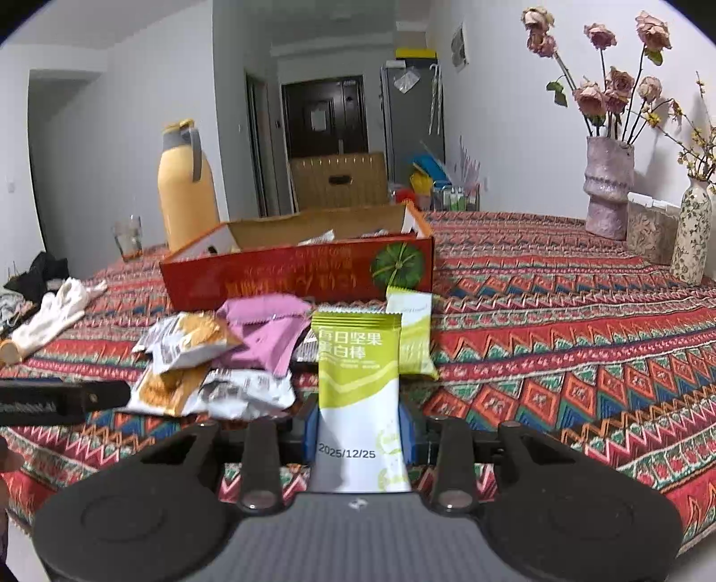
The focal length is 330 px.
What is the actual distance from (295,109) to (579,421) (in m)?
5.162

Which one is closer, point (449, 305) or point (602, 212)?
point (449, 305)

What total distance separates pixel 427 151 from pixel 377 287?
2.962 m

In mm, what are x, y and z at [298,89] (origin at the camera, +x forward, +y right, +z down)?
(3910, -887, -3396)

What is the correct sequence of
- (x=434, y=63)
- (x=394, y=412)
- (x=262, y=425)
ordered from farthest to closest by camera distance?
(x=434, y=63), (x=394, y=412), (x=262, y=425)

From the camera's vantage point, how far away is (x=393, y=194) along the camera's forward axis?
1968 millimetres

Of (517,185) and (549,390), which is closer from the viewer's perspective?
(549,390)

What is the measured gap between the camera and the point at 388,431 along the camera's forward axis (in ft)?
0.399

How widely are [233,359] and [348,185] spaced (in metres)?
1.157

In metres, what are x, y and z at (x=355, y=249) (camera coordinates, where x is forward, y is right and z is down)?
(0.338, -0.004, -0.076)

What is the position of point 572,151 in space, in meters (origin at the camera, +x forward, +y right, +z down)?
(0.857, 0.730, -0.589)

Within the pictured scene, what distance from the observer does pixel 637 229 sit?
472 mm

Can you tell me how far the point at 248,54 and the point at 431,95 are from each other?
83.99 inches

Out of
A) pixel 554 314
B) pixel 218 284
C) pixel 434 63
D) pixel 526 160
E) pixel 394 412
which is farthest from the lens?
pixel 434 63

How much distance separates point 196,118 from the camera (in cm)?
224.8

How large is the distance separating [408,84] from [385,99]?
0.273m

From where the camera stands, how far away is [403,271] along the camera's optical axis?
350 mm

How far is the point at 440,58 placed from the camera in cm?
228.1

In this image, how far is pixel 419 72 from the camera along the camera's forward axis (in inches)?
94.86

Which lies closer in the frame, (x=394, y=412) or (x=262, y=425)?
(x=262, y=425)

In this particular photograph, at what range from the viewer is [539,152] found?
3.592 ft

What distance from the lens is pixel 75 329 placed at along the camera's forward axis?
1.216 ft

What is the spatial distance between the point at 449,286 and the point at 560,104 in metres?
0.584
